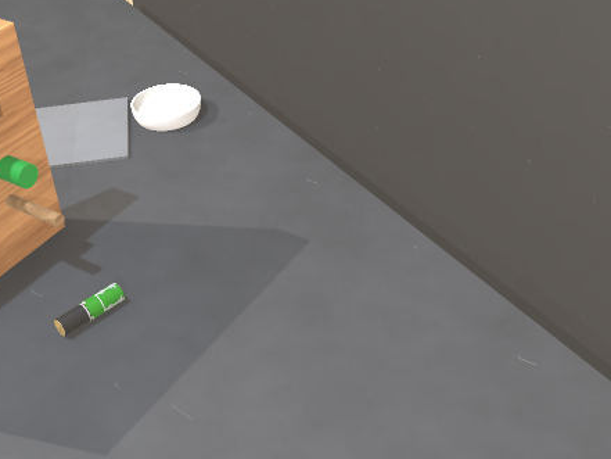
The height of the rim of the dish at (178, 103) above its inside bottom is 1 cm.
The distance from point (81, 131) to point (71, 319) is 26 cm.
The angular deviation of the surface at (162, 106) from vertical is 90 deg.
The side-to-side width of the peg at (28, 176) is 2 cm.
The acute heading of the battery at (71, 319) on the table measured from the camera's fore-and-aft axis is 45 deg.
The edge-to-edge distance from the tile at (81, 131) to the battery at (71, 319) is 18 cm.
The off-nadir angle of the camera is 52 deg.
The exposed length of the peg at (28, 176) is 2 cm.
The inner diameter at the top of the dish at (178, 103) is 6 cm.
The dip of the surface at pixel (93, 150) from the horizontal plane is 0 deg.
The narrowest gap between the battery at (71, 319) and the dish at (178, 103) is 22 cm.
